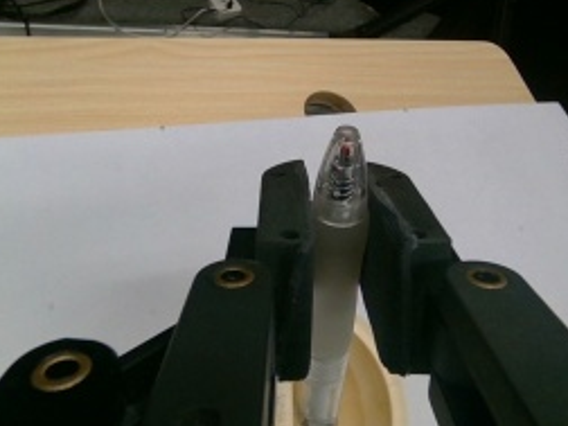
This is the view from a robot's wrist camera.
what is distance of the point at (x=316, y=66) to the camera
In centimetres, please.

Approx. 42.8 cm

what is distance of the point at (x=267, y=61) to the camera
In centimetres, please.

Approx. 41.4 cm

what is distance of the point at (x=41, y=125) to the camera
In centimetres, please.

Approx. 32.9 cm

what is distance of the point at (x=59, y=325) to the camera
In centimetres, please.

Approx. 26.1 cm

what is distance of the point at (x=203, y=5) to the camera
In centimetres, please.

Approx. 126.3 cm

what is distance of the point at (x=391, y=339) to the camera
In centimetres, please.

Approx. 8.9 cm

